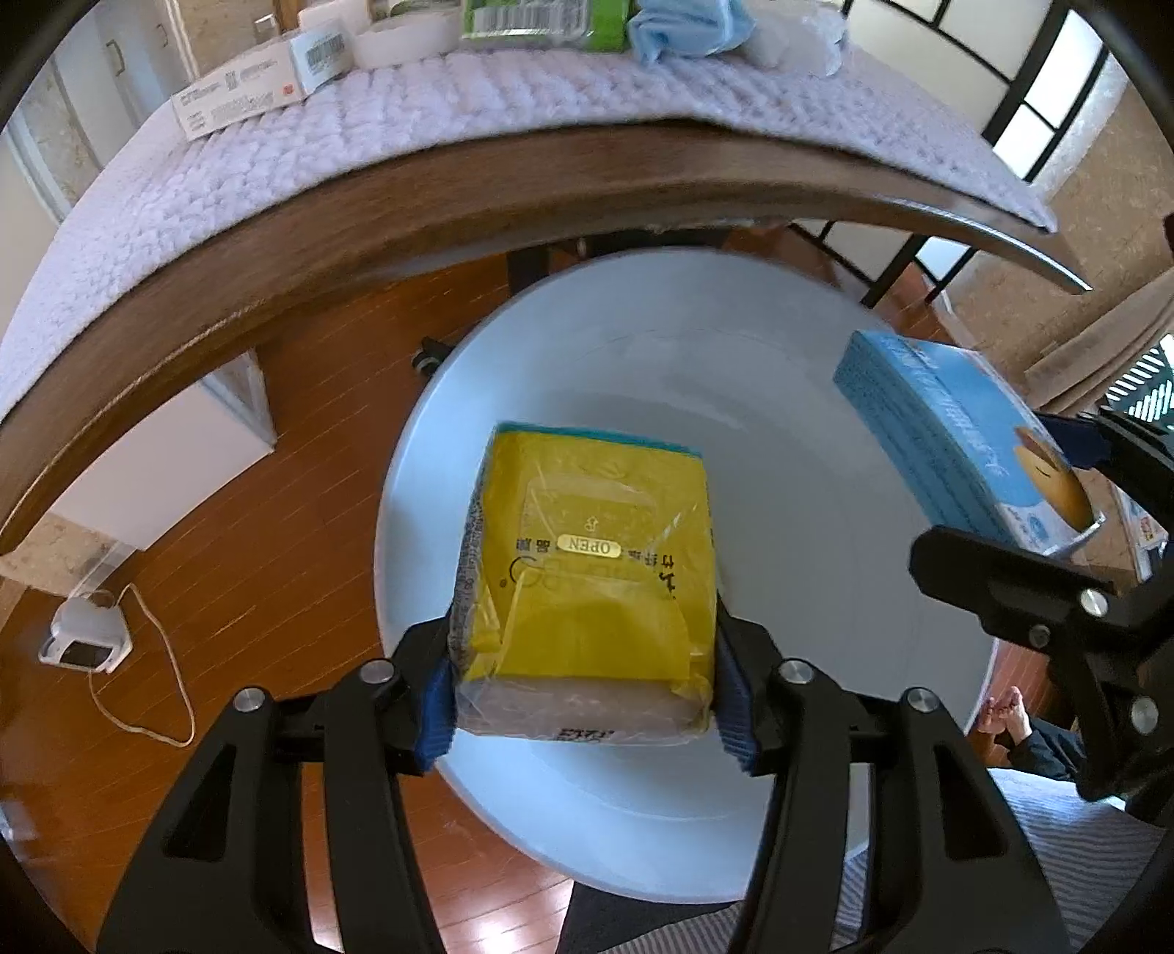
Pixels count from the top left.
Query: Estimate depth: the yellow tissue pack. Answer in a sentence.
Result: As far as I can tell, the yellow tissue pack is 9.1 centimetres from the camera.
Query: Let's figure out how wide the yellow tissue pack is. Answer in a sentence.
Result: The yellow tissue pack is roughly 5.6 centimetres across.
